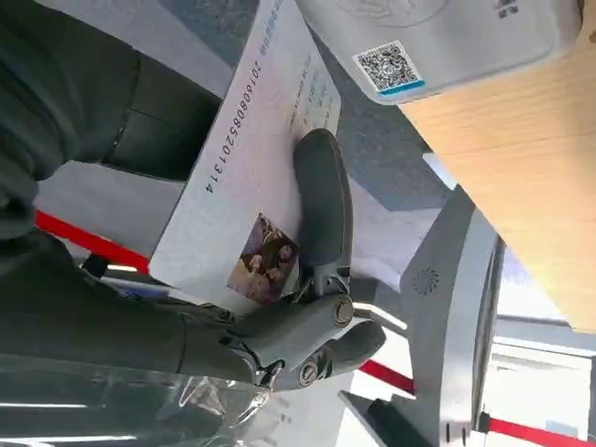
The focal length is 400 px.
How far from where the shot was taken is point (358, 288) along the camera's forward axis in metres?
3.405

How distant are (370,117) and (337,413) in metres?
2.349

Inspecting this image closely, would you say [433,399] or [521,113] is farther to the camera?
[433,399]

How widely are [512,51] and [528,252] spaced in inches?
9.91

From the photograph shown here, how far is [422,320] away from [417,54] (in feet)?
3.835

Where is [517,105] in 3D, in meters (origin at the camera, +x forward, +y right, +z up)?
(0.199, 0.111, 0.060)

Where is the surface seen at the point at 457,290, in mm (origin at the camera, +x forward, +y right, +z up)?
(1214, 491, -205)

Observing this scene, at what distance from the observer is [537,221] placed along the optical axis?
11.43 inches

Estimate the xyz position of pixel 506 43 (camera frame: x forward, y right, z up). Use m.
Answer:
(0.136, 0.072, 0.062)

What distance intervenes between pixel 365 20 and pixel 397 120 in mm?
1333

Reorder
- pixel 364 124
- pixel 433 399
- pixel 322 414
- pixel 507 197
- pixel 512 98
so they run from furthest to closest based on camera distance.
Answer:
pixel 322 414 → pixel 364 124 → pixel 433 399 → pixel 507 197 → pixel 512 98

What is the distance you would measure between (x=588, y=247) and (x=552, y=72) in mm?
189

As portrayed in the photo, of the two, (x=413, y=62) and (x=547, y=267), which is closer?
(x=413, y=62)

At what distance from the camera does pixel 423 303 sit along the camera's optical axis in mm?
1237

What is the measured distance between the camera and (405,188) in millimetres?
1810

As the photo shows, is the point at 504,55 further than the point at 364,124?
No

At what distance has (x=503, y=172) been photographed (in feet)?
0.826

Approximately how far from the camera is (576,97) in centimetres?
18.3

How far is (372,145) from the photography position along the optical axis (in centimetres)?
159.7

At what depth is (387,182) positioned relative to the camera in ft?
5.961

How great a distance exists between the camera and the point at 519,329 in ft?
10.121

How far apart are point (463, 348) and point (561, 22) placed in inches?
49.46

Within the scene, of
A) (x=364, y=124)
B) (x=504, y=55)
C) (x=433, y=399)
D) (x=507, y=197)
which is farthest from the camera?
(x=364, y=124)
